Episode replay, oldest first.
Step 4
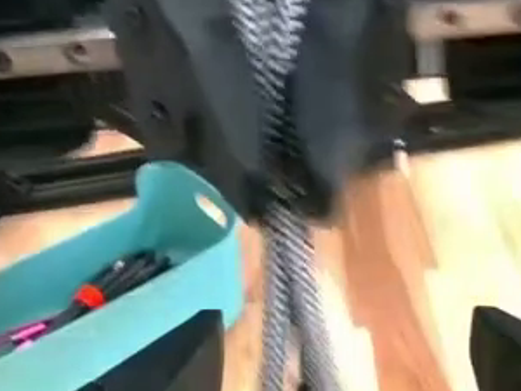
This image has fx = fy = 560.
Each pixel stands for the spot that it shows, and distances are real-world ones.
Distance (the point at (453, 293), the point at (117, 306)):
22 cm
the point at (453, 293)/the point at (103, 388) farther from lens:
the point at (453, 293)
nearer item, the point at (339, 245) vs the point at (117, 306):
the point at (117, 306)
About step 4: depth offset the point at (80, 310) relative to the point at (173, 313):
5 cm
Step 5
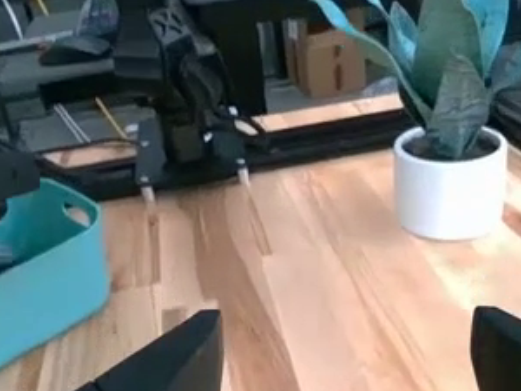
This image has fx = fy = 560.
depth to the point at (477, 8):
46 cm
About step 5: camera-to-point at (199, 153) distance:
64 cm
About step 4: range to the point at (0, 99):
15 cm
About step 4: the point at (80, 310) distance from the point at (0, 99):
27 cm
